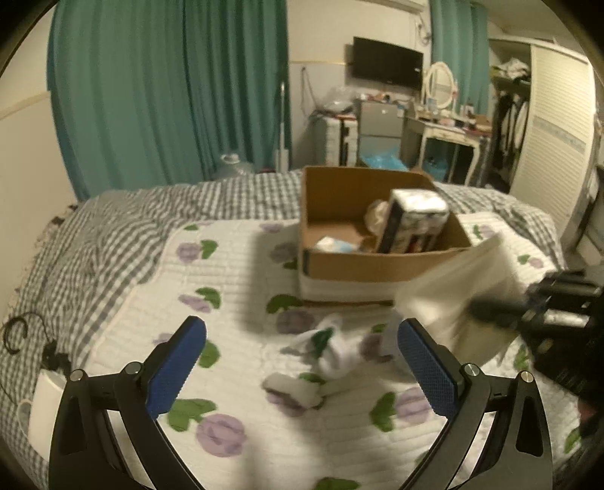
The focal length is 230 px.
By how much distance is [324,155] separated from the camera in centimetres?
177.4

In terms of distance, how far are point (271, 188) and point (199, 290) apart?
300 millimetres

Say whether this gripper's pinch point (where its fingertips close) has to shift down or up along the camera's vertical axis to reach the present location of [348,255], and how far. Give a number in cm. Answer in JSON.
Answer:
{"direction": "up", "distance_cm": 3.2}

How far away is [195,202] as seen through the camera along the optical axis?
0.49m

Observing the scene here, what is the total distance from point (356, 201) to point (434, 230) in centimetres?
15.4

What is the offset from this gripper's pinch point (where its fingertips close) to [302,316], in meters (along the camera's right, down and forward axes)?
(0.004, 0.049, 0.174)

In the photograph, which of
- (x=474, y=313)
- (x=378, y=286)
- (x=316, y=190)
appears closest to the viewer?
(x=474, y=313)

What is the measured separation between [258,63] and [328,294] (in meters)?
2.19

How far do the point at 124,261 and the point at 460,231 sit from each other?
1.560 ft

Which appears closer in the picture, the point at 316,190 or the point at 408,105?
the point at 316,190

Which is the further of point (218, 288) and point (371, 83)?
point (371, 83)

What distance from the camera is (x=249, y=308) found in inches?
12.16

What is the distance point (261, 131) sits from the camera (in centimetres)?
198.0

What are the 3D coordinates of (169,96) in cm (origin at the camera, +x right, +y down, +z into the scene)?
(-97.5, -116.8, 124.2)

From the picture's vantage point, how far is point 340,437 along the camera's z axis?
18.1 cm

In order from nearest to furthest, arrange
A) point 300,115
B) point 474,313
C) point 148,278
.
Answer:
point 474,313 < point 148,278 < point 300,115

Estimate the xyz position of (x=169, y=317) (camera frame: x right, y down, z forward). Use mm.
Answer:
(-152, 75, 234)

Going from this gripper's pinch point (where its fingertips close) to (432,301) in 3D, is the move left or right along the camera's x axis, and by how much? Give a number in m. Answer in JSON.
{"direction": "right", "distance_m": 0.091}

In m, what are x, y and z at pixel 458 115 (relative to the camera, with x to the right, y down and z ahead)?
(1.644, -1.423, 1.680)

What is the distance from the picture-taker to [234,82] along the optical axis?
161.4 centimetres

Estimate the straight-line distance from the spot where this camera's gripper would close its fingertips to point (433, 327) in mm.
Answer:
90

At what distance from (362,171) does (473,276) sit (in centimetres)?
27.2

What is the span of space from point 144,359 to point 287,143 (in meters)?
2.18

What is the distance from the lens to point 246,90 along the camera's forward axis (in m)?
1.68

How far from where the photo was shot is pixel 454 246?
0.890 feet

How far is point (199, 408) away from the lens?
0.509 ft

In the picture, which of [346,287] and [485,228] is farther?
[485,228]
